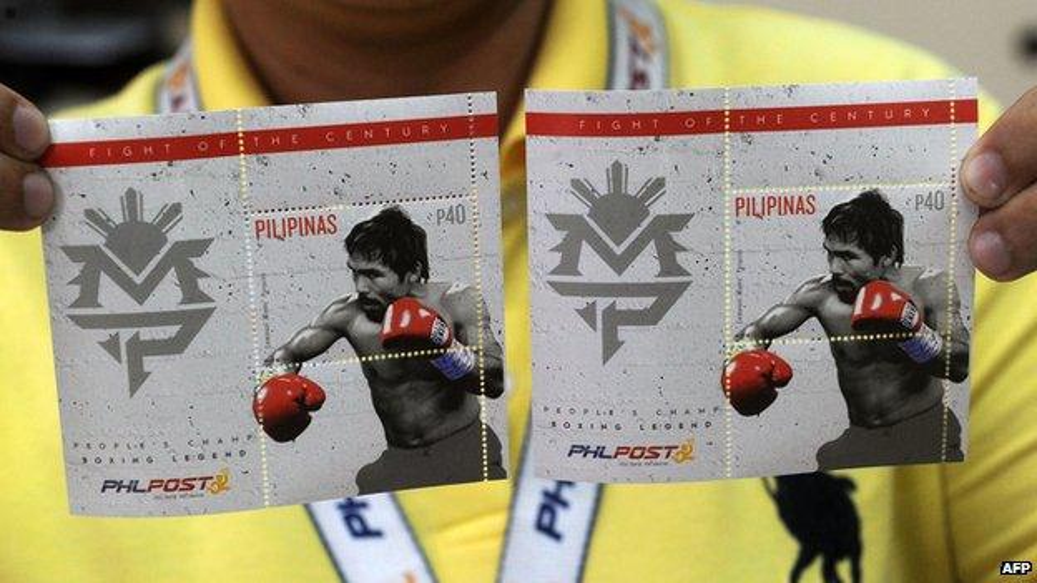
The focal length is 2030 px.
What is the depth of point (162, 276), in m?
0.54
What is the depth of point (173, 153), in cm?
53.5
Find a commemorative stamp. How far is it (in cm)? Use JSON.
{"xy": [278, 303], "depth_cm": 54.4}
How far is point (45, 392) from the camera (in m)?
0.61
